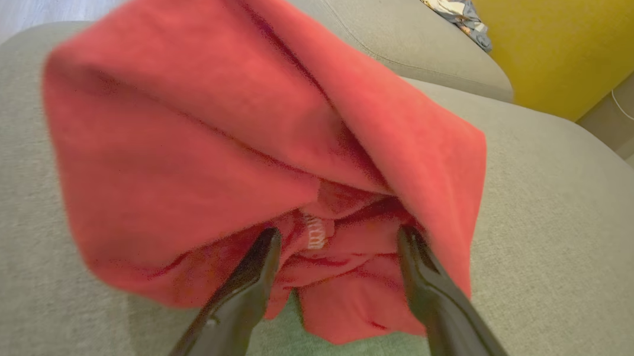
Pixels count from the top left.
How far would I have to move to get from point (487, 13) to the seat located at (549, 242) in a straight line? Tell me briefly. 35.4in
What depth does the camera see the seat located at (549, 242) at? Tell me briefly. Estimated at 10.0in.
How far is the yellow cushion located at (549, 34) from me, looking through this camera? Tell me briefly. Estimated at 29.2in.
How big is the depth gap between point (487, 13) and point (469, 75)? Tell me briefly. About 10.3in further away.
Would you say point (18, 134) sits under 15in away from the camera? Yes.
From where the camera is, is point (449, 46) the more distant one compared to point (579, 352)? Yes.
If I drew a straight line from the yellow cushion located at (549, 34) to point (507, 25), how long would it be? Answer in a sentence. I'd say 5.0in.
